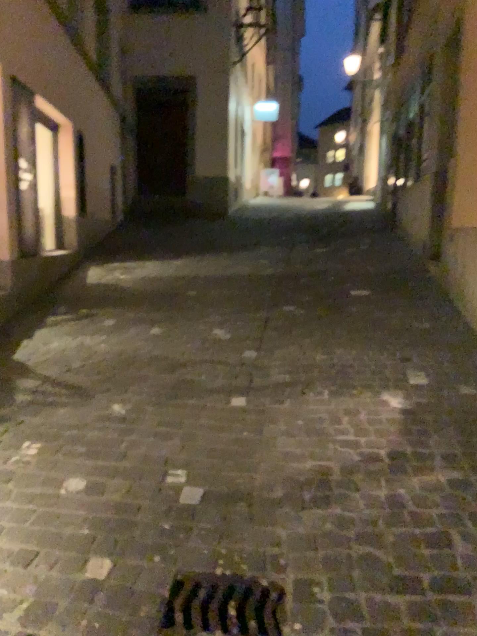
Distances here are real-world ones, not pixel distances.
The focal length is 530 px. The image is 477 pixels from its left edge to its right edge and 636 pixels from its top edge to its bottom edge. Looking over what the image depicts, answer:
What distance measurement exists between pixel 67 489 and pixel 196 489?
0.52 metres

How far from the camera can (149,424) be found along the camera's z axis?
8.81ft

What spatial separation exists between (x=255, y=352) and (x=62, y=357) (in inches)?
50.4

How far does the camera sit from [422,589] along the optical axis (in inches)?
64.6

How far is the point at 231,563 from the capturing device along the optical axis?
181 cm

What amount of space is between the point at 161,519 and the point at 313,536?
0.56 meters

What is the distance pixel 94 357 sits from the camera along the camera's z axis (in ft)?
11.5

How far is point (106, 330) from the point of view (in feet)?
13.2

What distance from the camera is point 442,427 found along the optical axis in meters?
2.60

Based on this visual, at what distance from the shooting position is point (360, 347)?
3.70m

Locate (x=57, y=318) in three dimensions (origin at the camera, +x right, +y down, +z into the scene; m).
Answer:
(-1.44, 0.06, 4.27)

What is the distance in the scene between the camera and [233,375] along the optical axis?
331 centimetres

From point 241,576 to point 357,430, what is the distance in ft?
3.48

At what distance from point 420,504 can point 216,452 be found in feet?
2.97

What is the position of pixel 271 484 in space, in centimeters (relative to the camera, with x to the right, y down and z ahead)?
(14, 72, 221)

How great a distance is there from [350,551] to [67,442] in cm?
138

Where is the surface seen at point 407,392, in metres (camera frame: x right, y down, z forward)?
(0.95, 0.46, 2.98)

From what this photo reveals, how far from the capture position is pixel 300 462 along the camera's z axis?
2.36 metres
